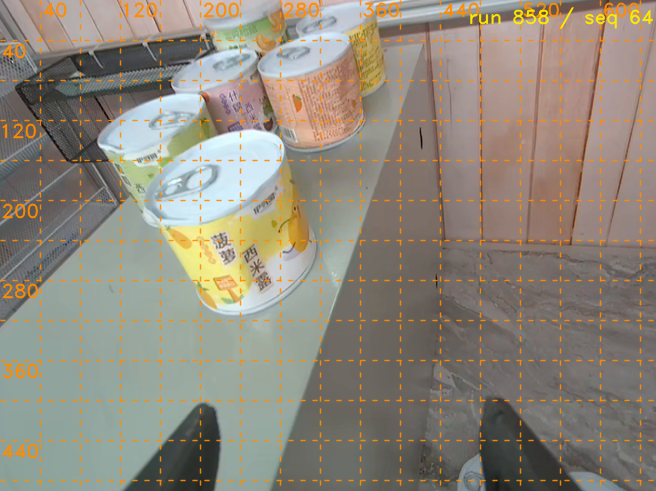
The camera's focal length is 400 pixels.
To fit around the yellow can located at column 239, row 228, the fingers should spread 6.6 centimetres.
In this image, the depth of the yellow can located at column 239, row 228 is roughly 18.6 centimetres.
